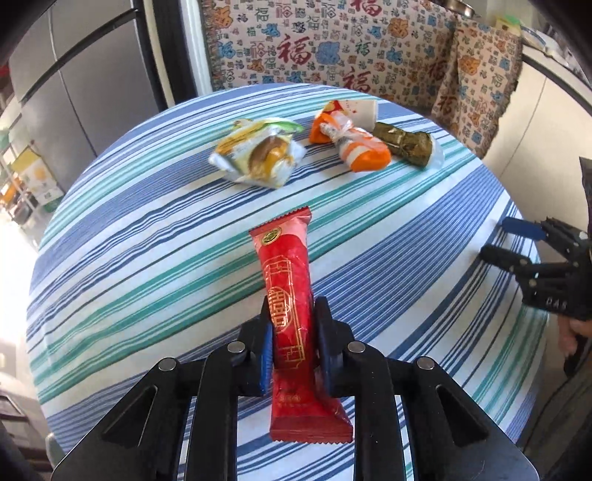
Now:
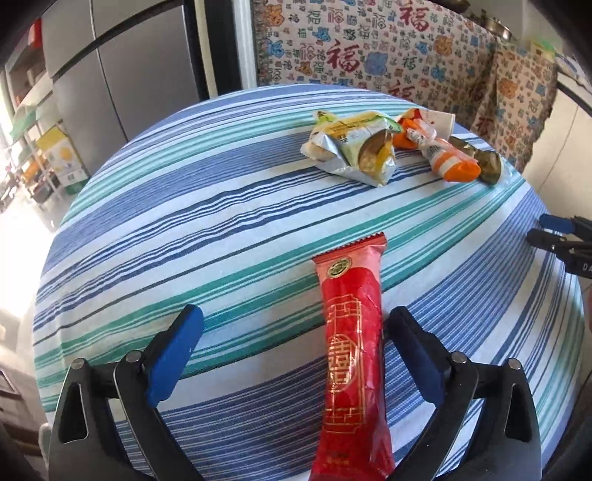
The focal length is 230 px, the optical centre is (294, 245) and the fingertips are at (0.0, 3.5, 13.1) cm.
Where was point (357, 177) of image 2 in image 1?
[256, 183]
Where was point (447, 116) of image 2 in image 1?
[368, 102]
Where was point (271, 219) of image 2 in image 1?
[180, 232]
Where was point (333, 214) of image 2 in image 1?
[229, 222]
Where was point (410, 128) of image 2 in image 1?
[323, 122]
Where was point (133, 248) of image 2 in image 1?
[90, 265]
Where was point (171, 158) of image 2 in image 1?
[117, 183]
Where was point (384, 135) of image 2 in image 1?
[269, 142]
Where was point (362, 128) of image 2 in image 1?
[248, 140]
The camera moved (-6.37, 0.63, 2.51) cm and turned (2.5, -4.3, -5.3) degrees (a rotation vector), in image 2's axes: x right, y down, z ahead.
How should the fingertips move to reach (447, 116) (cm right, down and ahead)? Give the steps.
In image 1: (368, 102)
Lens distortion: too large to triangulate
Depth ≈ 19.5 cm
Right of the camera ≈ 18.1 cm
Down from the camera ≈ -15.3 cm
Offset = (right, down, depth) − fingertips = (18.1, -15.3, 19.5) − (0.0, 3.5, 13.1) = (18.1, -18.8, 6.4) cm
Between the fingers? no
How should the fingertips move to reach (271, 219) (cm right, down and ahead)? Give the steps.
In image 1: (180, 232)
Lens distortion: too large to triangulate
Depth ≈ 15.3 cm
Right of the camera = (x − centre x) × depth / focal length = (271 − 294) × 15.3 / 230 = -1.5 cm
Down from the camera = (y − centre y) × depth / focal length = (219 − 245) × 15.3 / 230 = -1.7 cm
Offset = (right, down, depth) − fingertips = (-1.5, -1.7, 15.3) − (0.0, 3.5, 13.1) = (-1.5, -5.2, 2.2) cm
Between the fingers? no
